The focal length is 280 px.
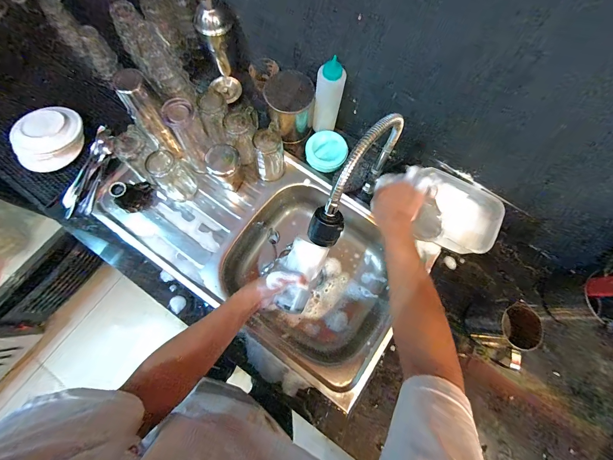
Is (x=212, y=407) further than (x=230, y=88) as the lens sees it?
No

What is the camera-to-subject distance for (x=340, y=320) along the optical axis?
0.713 m

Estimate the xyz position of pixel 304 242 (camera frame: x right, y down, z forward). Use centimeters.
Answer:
(-0.4, 2.2, 50.7)

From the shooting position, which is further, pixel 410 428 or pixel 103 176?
pixel 103 176

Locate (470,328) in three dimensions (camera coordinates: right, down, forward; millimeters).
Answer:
(360, 217, 609)

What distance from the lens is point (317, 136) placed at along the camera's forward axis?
0.685m

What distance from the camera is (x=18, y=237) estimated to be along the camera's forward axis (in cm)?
110.0

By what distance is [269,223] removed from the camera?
748 mm

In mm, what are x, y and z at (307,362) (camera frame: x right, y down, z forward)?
(1, 280, 584)

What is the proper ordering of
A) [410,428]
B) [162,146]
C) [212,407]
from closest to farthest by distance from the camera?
[410,428] → [212,407] → [162,146]

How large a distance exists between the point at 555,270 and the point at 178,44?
1.042 m

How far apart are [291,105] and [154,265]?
1.553 feet

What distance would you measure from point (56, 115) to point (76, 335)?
122.5 cm

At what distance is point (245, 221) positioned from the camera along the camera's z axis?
2.160ft

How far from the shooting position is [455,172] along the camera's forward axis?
0.622 meters

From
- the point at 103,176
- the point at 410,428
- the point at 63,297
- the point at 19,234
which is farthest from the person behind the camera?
the point at 63,297

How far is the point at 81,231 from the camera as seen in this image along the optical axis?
0.641 m

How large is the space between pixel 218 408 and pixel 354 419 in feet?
0.861

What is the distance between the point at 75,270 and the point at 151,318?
1.560 ft

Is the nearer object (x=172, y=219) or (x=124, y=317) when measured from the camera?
(x=172, y=219)

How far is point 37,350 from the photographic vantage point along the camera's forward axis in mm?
1306

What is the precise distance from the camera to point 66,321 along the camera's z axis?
1.360 meters

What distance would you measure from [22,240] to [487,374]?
64.35 inches
